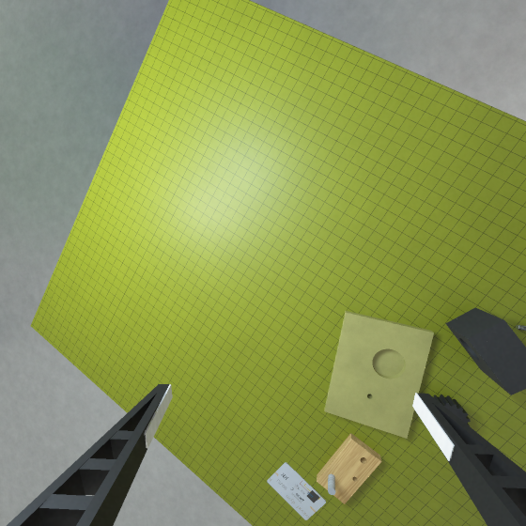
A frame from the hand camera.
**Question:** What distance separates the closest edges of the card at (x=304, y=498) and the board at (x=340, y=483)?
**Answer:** 2.3 cm

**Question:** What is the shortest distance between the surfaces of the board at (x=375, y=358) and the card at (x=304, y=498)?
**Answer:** 12.2 cm

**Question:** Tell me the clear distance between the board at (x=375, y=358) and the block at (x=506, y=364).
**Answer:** 2.0 cm

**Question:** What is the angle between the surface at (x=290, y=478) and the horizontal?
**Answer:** 0 degrees

